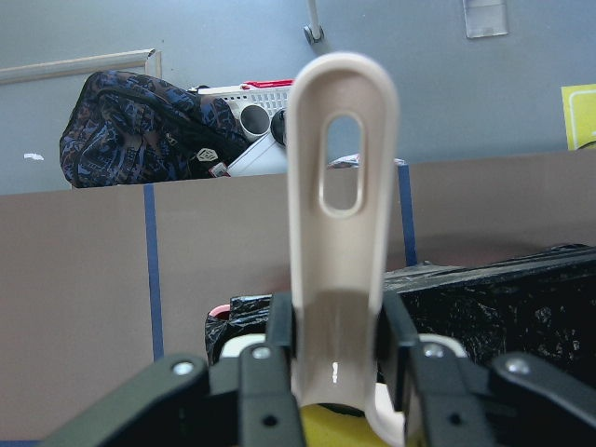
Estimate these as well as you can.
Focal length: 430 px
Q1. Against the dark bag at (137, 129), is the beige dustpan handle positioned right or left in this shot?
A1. Right.

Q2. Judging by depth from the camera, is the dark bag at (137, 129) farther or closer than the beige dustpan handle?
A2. Farther.

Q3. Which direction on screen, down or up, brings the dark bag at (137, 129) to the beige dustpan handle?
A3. Down.

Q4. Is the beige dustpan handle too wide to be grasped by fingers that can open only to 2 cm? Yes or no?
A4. Yes.

